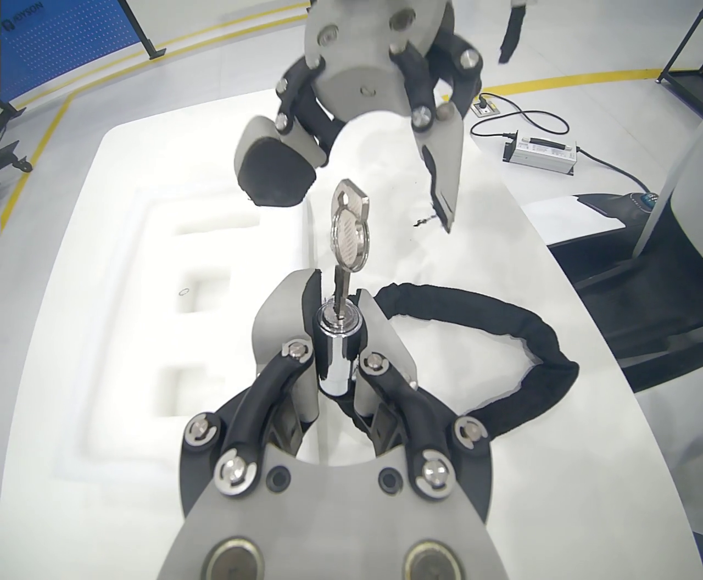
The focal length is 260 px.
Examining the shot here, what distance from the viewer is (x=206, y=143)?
0.401m

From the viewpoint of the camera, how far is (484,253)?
0.924 ft

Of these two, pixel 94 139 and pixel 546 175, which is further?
pixel 94 139

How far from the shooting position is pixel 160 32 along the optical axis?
6.567 ft

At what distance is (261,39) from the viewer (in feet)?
6.332

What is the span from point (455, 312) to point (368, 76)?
0.198 meters

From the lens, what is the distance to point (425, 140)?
0.127 metres

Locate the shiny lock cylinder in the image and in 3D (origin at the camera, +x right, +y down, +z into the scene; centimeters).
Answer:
(334, 352), at (0.0, 2.2, 10.1)

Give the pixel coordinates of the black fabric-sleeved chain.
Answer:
(528, 339)

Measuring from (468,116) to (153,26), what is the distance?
2.641 metres

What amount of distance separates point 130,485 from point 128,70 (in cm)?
320.6

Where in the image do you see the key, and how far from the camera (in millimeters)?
(350, 230), 85 millimeters

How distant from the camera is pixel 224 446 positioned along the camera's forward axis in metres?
0.064

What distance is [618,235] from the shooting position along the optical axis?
20.65 inches

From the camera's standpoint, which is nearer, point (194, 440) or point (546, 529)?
point (194, 440)

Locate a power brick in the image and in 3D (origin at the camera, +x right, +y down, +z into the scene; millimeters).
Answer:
[541,148], at (863, -615, 1046)

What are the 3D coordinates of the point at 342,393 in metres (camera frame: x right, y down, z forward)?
(0.003, 0.045, 0.119)

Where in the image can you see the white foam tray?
(126, 308)

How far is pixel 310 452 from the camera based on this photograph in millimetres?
205

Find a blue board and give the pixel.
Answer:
(59, 34)

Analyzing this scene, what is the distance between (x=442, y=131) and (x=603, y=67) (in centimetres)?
241.5

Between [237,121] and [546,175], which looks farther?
[546,175]

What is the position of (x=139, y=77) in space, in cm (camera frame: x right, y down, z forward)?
(-156.8, -174.3, 193.2)
